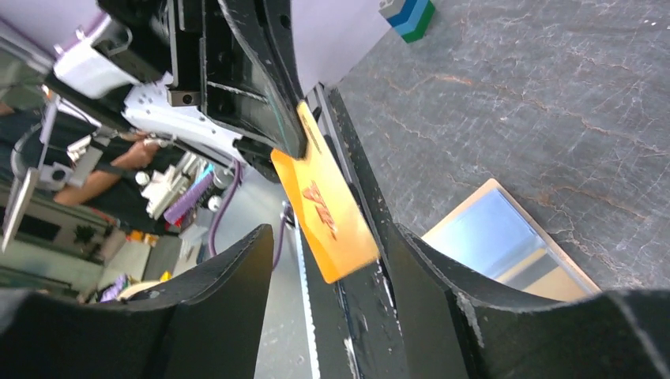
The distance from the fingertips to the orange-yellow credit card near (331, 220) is 21mm.
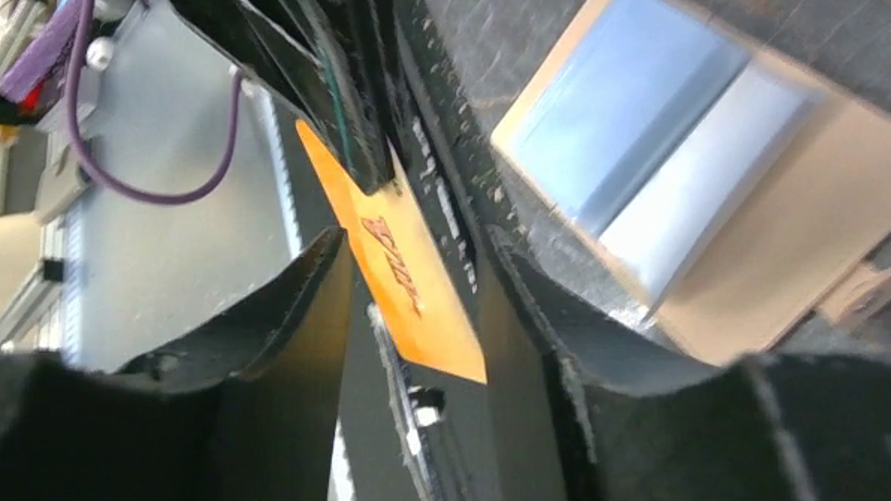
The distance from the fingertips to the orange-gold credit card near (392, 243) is 37mm.
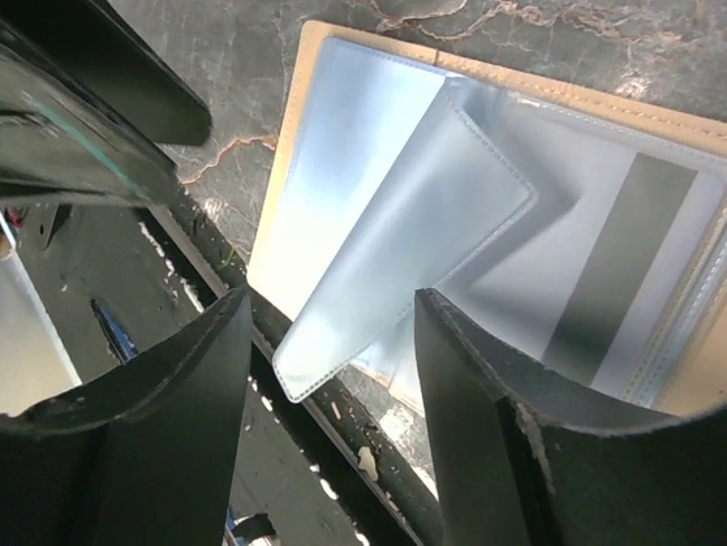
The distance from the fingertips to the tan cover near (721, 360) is 91mm.
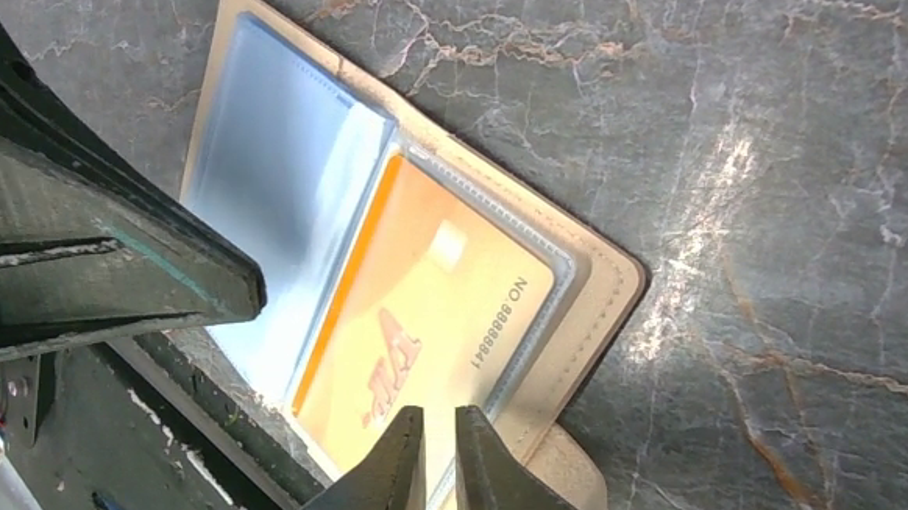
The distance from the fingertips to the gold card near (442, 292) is 31mm.
